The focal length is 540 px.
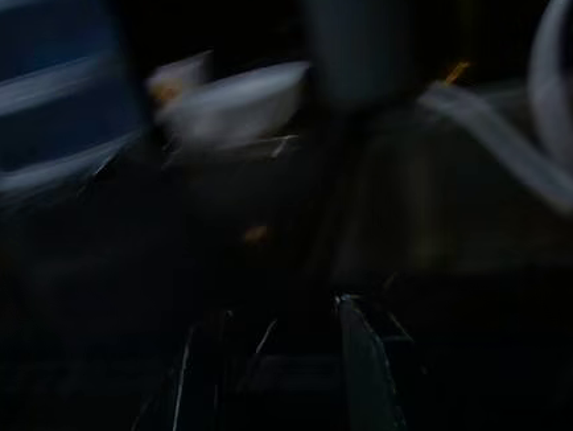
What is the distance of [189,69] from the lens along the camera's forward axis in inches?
27.50

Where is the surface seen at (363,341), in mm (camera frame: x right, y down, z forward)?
(13, 22, 93)

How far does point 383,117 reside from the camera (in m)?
0.626

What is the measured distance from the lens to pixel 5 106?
613 mm

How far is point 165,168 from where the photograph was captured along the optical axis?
1.941 ft

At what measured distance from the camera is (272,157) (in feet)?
1.780

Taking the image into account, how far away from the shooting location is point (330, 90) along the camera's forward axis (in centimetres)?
62.2

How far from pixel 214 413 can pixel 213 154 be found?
0.529m

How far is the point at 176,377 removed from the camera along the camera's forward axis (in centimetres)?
7.9

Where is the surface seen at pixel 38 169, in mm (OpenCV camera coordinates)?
(-308, -57, 646)

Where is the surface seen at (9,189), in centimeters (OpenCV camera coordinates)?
(-35.3, -3.3, 65.8)

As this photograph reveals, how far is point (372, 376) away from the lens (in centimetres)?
8.5

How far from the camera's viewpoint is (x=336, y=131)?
57.0cm

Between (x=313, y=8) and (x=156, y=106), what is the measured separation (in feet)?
0.824

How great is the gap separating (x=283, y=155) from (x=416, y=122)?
0.564ft

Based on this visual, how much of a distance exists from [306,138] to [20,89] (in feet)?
1.113
